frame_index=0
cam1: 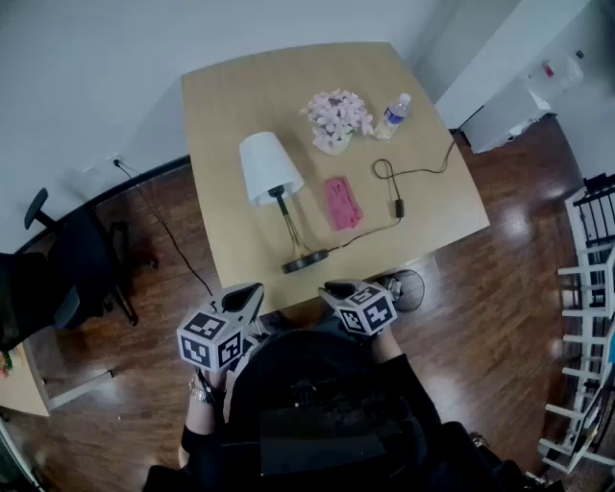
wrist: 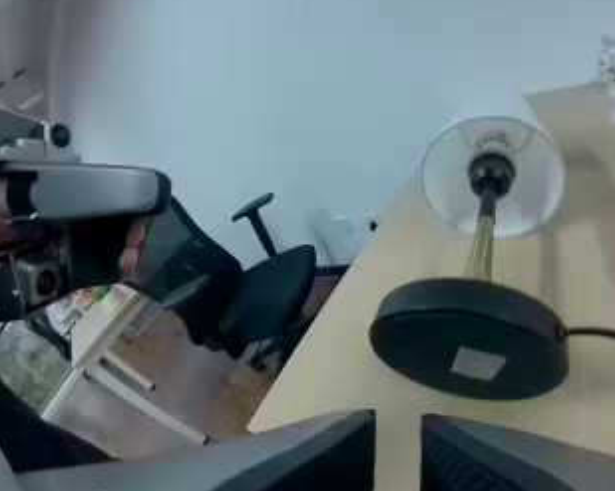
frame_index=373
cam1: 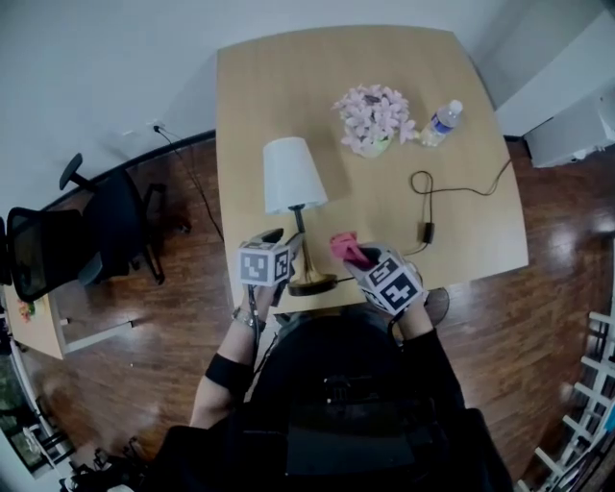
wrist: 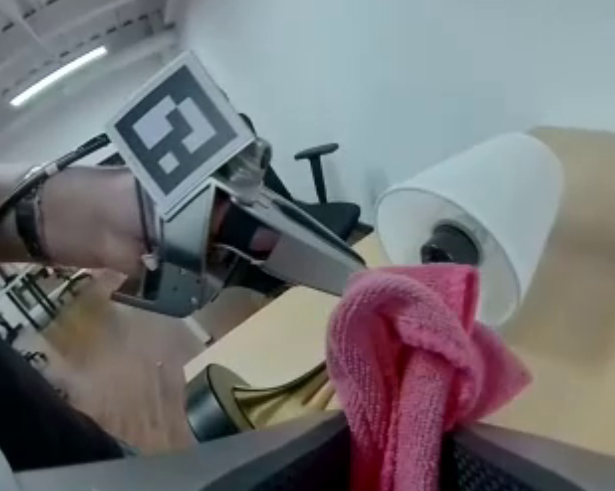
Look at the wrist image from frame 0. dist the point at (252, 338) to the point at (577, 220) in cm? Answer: 110.3 centimetres
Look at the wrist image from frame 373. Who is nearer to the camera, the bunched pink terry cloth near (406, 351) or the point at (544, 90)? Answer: the bunched pink terry cloth near (406, 351)
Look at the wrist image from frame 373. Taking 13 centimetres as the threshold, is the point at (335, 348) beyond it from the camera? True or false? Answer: false
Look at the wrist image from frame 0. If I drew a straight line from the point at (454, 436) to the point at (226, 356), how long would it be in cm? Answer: 206.1 centimetres
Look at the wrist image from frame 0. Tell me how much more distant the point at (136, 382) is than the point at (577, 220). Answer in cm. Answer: 217.3 centimetres
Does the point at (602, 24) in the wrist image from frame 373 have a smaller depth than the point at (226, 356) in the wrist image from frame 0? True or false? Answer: true
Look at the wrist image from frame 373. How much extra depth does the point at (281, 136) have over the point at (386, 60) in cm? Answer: 127.4 centimetres
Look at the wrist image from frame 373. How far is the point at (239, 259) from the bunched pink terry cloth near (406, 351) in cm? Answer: 15.3 centimetres
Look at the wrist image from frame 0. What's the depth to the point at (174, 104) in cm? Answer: 171.5 centimetres
